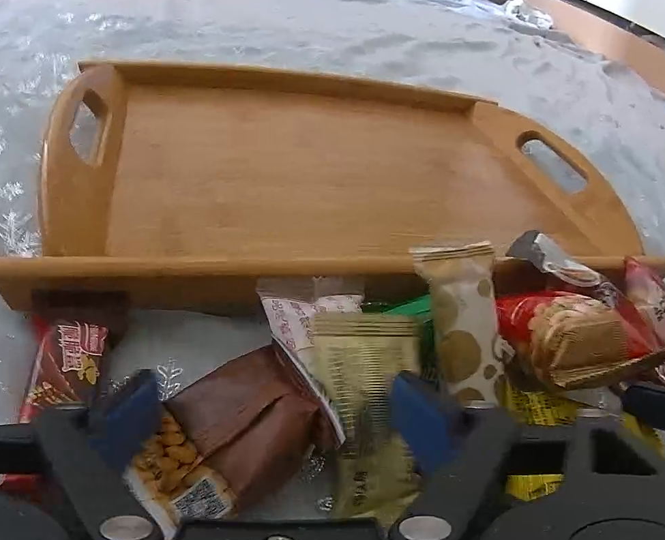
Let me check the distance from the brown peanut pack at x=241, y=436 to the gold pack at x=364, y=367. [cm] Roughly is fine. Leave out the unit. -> 5
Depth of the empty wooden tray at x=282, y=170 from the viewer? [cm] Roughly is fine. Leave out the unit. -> 29
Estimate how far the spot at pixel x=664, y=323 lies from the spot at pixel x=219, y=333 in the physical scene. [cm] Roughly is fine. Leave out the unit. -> 23
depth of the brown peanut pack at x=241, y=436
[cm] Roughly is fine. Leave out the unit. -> 14
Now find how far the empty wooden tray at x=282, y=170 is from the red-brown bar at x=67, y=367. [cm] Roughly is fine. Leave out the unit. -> 18
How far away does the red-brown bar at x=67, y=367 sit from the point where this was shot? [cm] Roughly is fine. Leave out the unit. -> 15
